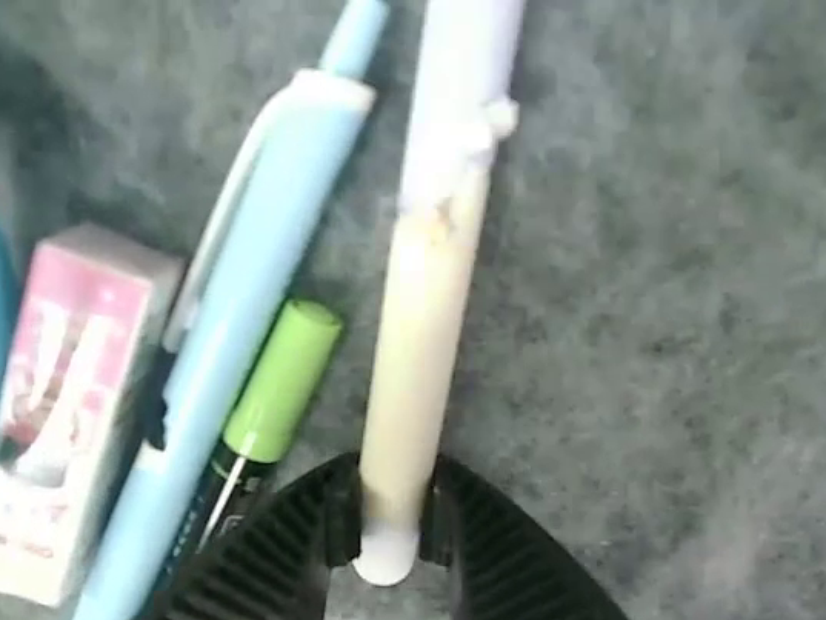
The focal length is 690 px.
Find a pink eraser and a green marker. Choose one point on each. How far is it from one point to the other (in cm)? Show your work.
Pink eraser: at (48, 417), depth ≈ 9.9 cm
Green marker: at (263, 400), depth ≈ 10.3 cm
Gap in the image plane ≈ 3.0 cm
Depth gap = 10.3 - 9.9 = 0.4 cm
Total distance = √(gap in the image plane² + depth gap²) = √(3.0² + 0.4²) = 3.0 cm
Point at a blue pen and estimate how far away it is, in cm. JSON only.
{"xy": [226, 308], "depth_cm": 10.1}
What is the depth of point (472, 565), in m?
0.100
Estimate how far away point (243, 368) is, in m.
0.103
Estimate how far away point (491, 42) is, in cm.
8.7
